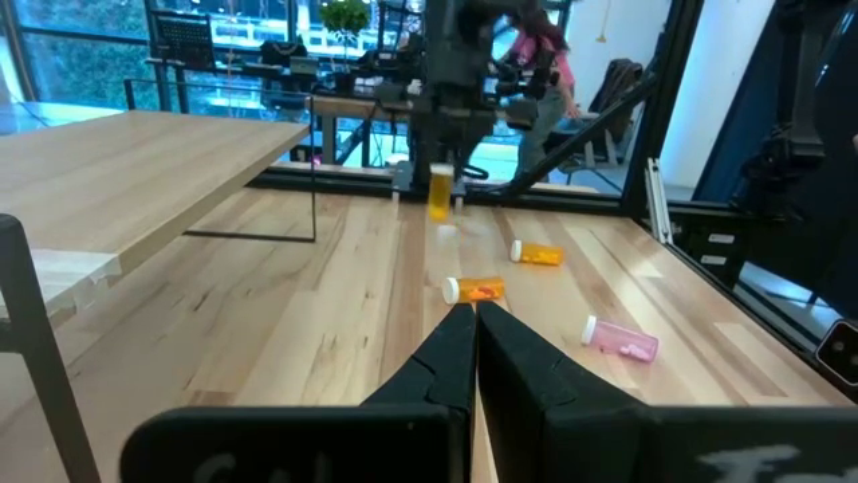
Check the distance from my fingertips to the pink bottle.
33.9 centimetres
